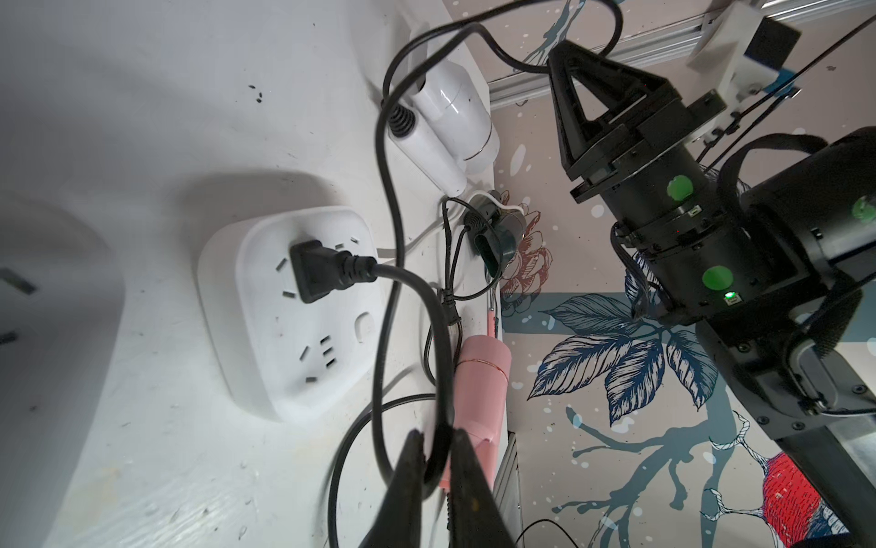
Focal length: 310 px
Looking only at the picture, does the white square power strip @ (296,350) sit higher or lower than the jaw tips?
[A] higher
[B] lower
[A]
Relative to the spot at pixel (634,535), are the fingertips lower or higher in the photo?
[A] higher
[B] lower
[A]
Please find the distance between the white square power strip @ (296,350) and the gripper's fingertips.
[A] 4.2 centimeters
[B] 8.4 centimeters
[B]
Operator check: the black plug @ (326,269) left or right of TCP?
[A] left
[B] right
[A]
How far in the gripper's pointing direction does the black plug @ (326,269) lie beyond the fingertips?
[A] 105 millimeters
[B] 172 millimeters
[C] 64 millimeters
[C]
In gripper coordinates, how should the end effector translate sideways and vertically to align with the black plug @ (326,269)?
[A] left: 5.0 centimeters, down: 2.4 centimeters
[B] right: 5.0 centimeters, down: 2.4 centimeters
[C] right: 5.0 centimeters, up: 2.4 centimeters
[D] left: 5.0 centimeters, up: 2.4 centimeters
[D]
